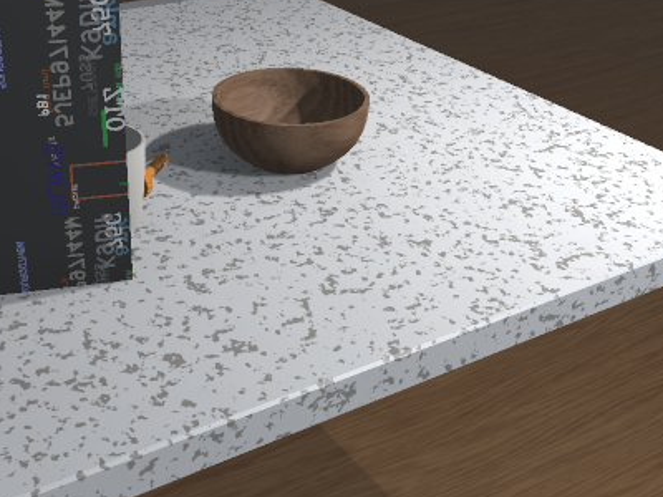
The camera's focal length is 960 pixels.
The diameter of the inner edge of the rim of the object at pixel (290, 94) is 11.8 cm.
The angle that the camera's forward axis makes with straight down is 60°.
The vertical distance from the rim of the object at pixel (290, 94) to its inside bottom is 5.3 cm.
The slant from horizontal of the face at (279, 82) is 85°.
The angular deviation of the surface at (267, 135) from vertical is 4°.
